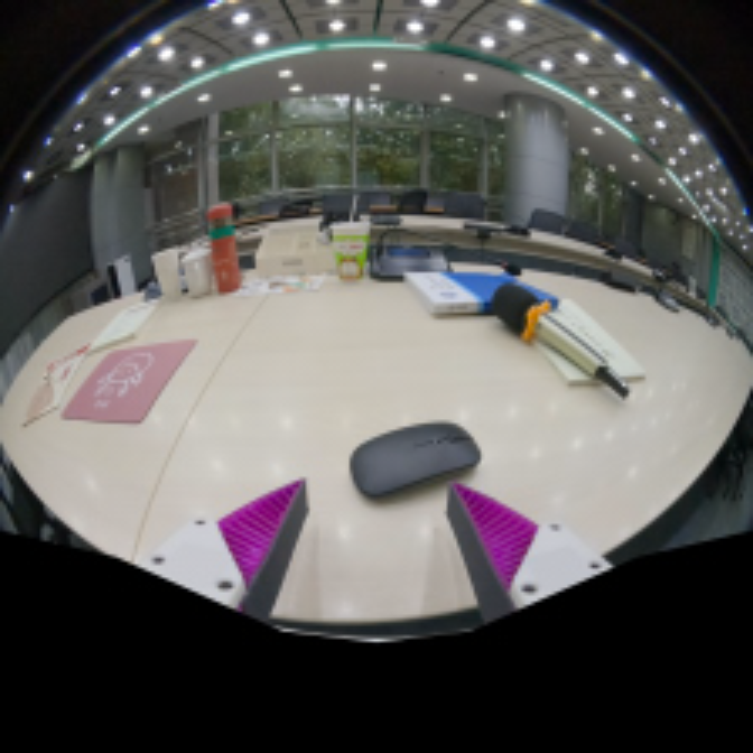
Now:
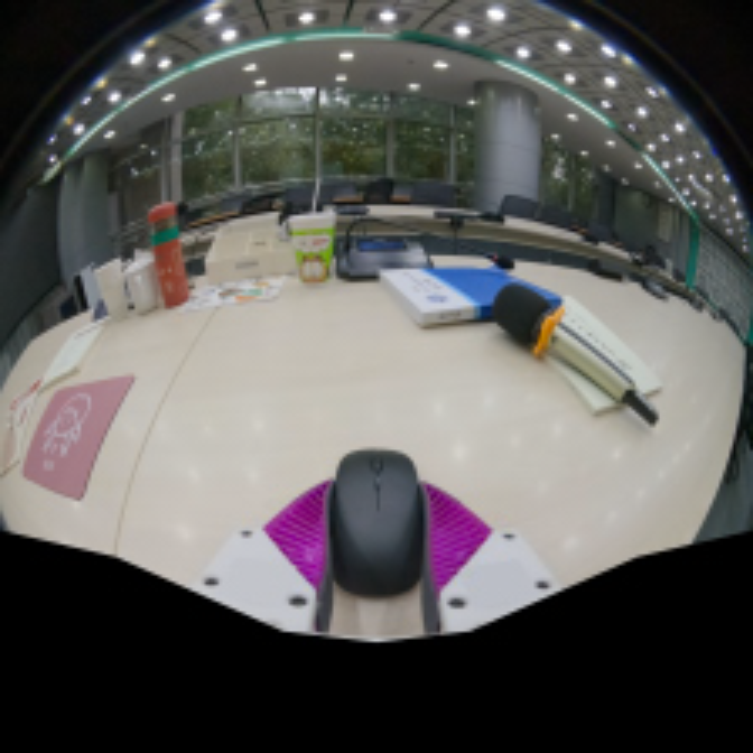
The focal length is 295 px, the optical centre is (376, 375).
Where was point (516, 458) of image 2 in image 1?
[493, 404]
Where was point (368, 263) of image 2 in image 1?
[396, 267]
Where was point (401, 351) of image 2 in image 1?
[416, 331]
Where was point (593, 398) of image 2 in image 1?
[569, 373]
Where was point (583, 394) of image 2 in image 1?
[560, 370]
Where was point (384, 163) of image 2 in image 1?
[419, 173]
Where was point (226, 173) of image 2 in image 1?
[262, 176]
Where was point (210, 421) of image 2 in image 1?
[266, 369]
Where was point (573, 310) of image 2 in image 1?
[569, 310]
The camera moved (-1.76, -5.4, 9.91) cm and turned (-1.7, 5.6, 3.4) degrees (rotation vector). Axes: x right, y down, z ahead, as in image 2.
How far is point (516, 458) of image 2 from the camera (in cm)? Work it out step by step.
In image 1: (493, 404)
Lens distortion: too large to triangulate
Depth: about 22.3 cm
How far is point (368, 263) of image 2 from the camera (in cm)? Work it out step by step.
In image 1: (396, 267)
Lens distortion: small
Without the rotation = (396, 267) rotated by (1.7, -5.6, -3.4) degrees = (360, 257)
Disparity in x = 360 - 368 = -8 px, too small to triangulate
Depth: about 55.5 cm
